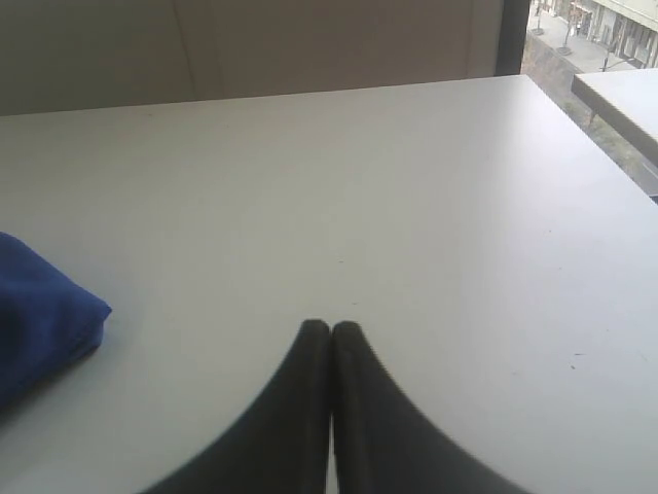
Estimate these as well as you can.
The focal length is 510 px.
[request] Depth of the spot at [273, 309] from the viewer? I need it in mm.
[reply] 364 mm
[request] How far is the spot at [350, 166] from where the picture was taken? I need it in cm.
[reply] 53.2 cm
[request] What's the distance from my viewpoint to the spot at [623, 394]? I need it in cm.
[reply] 28.7 cm
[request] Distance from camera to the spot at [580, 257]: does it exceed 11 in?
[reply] yes
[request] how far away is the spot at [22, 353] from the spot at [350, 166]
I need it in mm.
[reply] 339 mm
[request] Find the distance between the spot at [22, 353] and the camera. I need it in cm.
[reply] 29.3 cm
